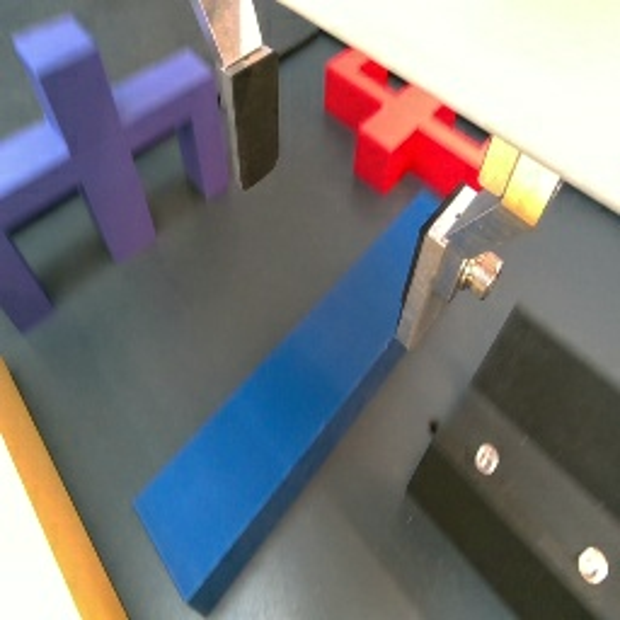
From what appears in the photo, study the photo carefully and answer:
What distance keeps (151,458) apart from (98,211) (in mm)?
116

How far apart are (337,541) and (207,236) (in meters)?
0.172

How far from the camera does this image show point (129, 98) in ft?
0.733

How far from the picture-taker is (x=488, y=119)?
0.218ft

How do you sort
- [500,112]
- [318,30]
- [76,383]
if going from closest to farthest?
1. [500,112]
2. [76,383]
3. [318,30]

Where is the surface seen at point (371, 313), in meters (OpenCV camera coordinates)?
(0.035, 0.000, 0.191)

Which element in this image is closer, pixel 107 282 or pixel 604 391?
pixel 604 391

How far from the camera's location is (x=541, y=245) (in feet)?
0.865

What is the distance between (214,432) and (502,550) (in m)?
0.120

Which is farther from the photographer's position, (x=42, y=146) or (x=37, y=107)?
(x=37, y=107)

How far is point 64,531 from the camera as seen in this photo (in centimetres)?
14.5

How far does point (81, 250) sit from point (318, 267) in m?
0.163

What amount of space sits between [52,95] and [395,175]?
0.218 metres

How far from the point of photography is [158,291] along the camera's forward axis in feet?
0.796

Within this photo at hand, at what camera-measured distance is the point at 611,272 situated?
0.828 feet

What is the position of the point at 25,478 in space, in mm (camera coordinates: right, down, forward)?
(-103, 46, 139)

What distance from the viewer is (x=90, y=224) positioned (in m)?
0.271

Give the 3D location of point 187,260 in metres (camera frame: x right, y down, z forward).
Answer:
(-0.077, -0.026, 0.255)

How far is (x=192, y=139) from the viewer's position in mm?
254

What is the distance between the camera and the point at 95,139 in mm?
205

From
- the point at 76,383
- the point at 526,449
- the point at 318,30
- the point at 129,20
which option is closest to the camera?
the point at 526,449

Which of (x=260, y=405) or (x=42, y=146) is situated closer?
(x=260, y=405)

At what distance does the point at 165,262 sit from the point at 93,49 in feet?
0.329
